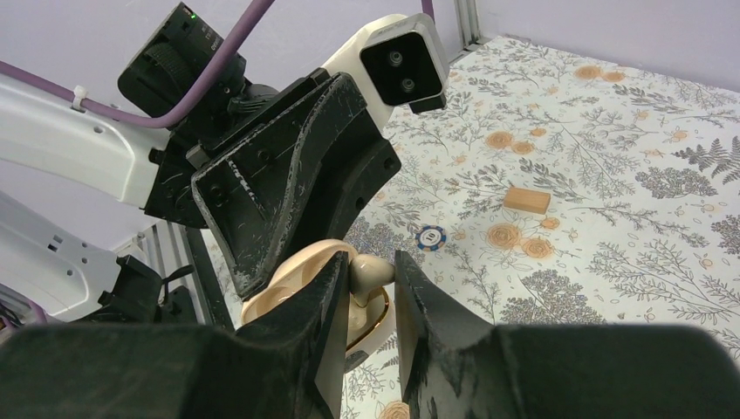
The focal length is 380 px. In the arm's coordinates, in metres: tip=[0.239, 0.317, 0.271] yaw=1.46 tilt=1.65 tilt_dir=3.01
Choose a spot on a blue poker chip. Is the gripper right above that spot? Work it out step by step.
Blue poker chip: at (433, 236)
Spot straight below the gripper: (371, 260)
Error right in the picture ≈ -0.005 m (measured in the arm's xy plane; from this camera angle, the point appears right of the landing spot)
Error up in the picture ≈ 0.230 m
Picture right, in the arm's axes = (cos(yaw), sin(yaw)) = (cos(1.46), sin(1.46)) = (0.111, 0.994)
Picture up, in the arm's axes = (-sin(yaw), cos(yaw)) = (-0.994, 0.111)
Move = error right * picture right + error up * picture up = -0.005 * (0.111, 0.994) + 0.230 * (-0.994, 0.111) = (-0.229, 0.021) m
Target = tip + move = (0.239, 0.317) + (-0.229, 0.021) = (0.010, 0.338) m
Length of the move = sqrt((-0.229)^2 + 0.021^2) = 0.230 m
Lined up (within 0.02 m)? 0.230 >= 0.02, so no
